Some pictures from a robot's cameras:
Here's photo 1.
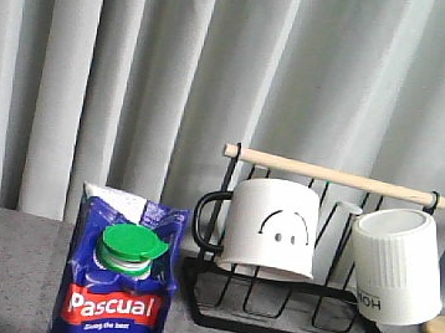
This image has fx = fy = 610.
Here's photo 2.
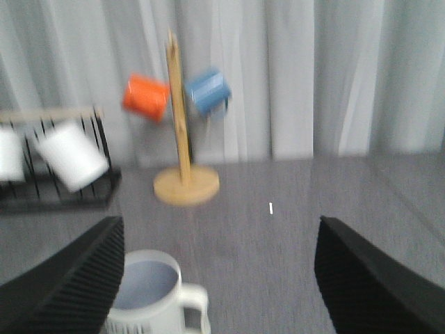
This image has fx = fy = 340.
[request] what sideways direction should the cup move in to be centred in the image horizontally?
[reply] right
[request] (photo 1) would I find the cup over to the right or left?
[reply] right
